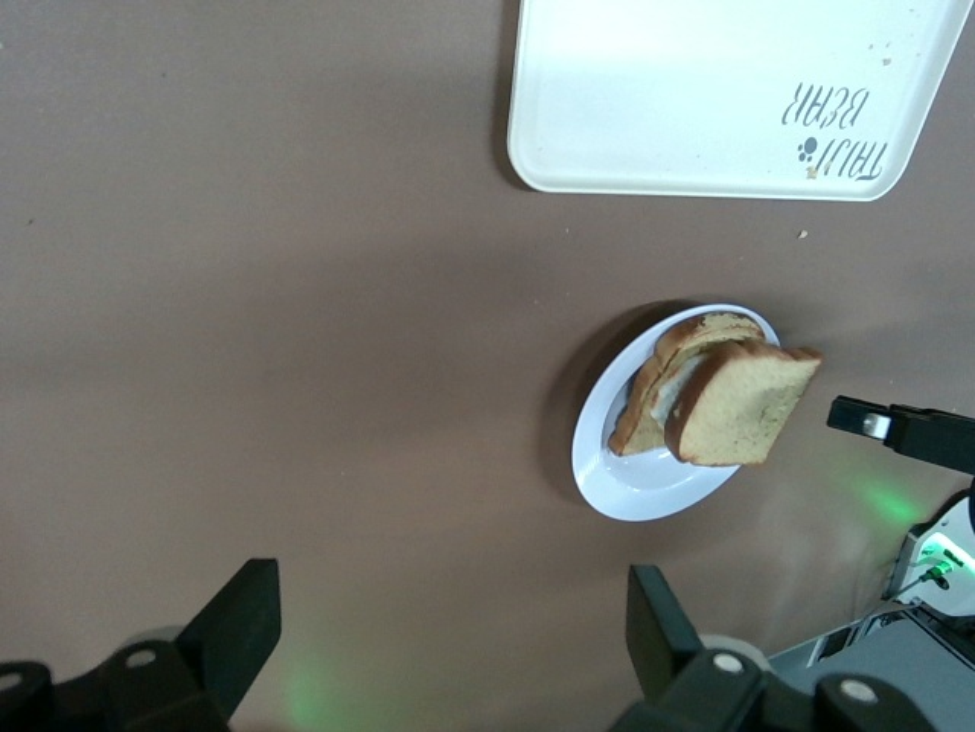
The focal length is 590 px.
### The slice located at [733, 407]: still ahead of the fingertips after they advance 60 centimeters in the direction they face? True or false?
False

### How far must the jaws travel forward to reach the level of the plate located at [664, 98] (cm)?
26.5 centimeters

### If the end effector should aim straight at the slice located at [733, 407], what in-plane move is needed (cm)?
20.1 centimeters right, 0.8 centimeters up

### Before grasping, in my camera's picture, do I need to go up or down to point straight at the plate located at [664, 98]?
Up

